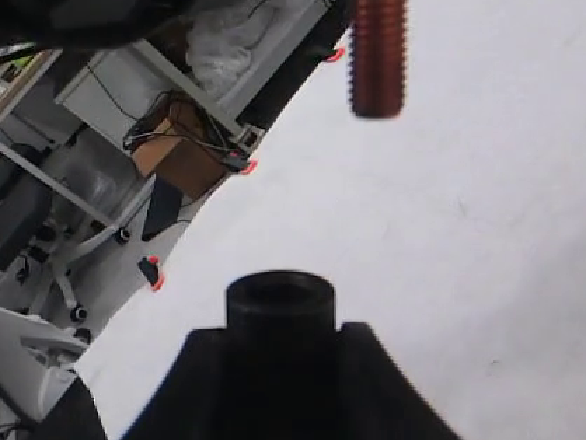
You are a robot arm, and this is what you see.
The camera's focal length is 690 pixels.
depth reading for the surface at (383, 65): 0.112 m
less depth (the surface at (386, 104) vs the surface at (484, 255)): The surface at (386, 104)
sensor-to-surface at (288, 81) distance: 2.260 m
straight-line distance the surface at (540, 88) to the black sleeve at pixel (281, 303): 0.417 m
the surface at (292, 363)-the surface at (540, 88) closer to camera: The surface at (292, 363)
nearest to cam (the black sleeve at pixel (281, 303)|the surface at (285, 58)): The black sleeve at pixel (281, 303)
